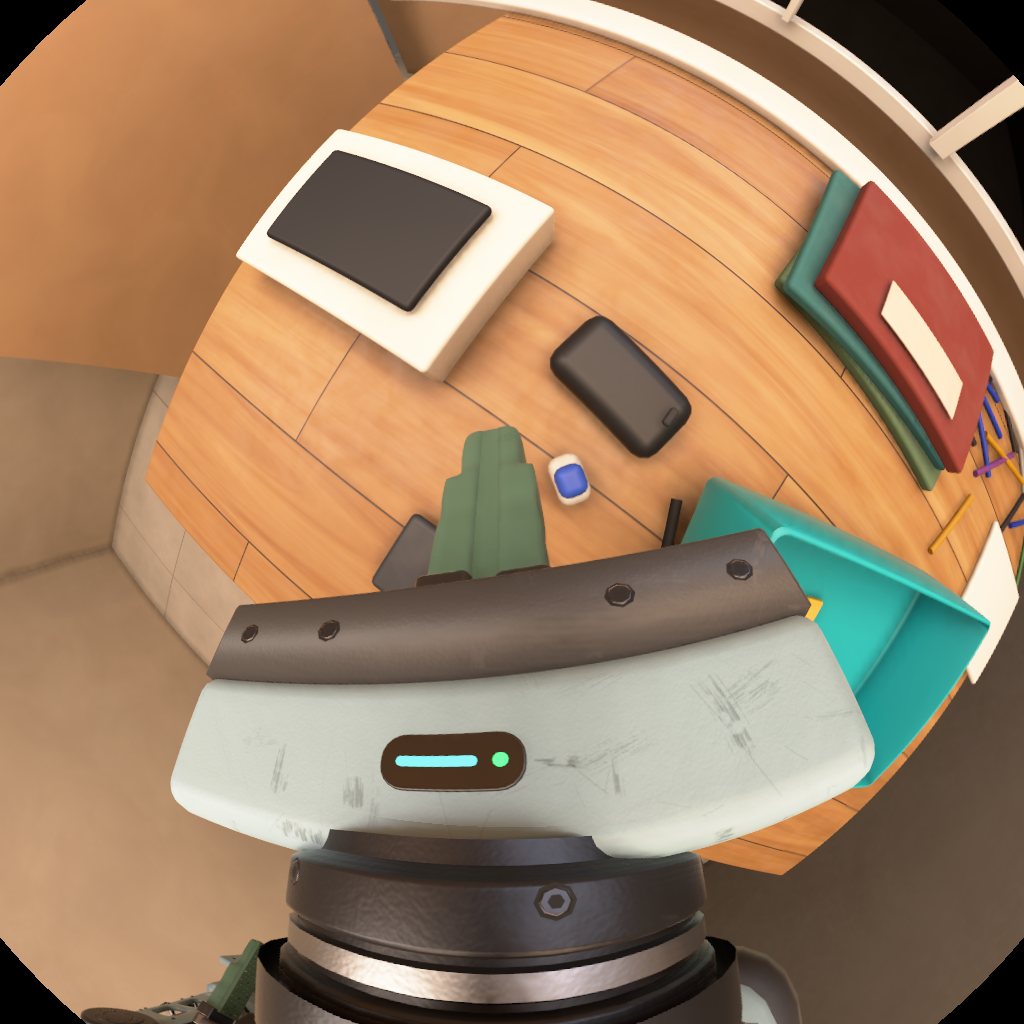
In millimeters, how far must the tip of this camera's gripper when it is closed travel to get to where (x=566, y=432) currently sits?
226

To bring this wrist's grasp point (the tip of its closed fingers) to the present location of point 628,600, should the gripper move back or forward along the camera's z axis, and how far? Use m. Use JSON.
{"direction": "back", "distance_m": 0.093}

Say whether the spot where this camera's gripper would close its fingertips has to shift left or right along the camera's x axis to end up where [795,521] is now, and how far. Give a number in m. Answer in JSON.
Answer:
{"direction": "right", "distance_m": 0.200}

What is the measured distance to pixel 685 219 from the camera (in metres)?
0.319

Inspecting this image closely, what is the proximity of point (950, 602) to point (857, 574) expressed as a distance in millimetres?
127

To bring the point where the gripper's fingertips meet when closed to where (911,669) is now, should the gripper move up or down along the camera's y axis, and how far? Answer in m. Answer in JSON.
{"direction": "down", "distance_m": 0.208}

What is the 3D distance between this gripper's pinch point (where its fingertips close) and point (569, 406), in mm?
230

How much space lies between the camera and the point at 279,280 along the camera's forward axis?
0.999 ft

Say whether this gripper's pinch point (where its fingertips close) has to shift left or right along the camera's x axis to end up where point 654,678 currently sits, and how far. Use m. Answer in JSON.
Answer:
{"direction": "right", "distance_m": 0.024}

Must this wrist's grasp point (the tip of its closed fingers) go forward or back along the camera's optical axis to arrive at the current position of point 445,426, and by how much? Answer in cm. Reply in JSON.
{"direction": "forward", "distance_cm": 22.1}

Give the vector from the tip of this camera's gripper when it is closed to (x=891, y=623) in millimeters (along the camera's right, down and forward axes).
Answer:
(469, 159, 169)

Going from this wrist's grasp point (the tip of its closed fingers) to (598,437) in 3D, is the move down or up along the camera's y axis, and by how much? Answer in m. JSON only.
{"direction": "up", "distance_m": 0.046}

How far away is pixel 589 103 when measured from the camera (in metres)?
0.300

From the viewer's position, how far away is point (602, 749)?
4.1 centimetres

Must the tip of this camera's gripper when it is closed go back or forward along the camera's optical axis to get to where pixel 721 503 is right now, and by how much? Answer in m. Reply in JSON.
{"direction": "forward", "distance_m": 0.123}

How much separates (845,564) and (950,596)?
0.126m

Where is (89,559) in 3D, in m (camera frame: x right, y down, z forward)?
(-1.991, 0.224, 1.125)

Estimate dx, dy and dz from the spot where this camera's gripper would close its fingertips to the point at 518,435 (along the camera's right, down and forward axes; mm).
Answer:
(8, -4, -12)

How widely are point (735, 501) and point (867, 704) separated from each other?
39.5 centimetres

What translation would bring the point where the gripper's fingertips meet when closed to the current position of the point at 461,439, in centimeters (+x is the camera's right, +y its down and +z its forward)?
(-4.2, -4.5, 22.1)
